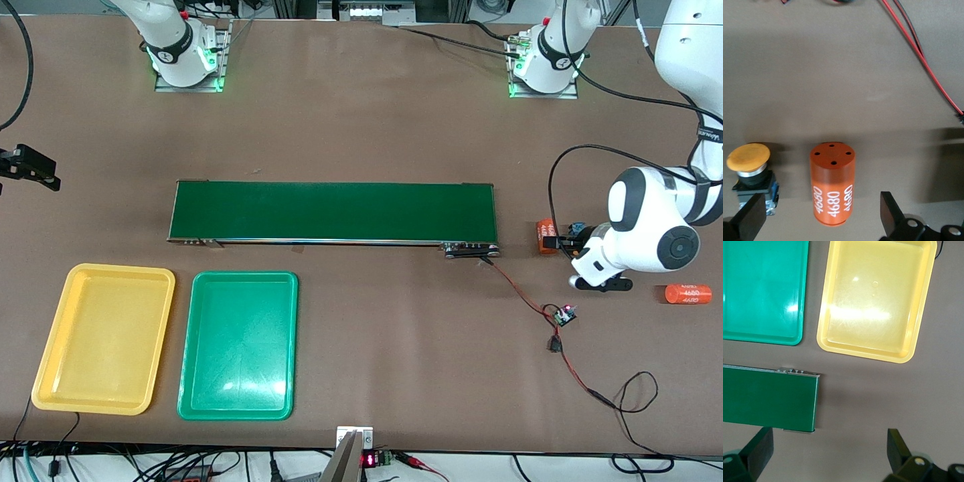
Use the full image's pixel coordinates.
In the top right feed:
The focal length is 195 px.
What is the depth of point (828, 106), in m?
0.193
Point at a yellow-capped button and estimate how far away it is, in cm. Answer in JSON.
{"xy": [750, 165], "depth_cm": 17.8}
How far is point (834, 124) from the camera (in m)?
0.202
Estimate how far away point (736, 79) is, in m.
0.174
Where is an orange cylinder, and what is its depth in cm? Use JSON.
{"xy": [832, 184], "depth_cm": 17.5}
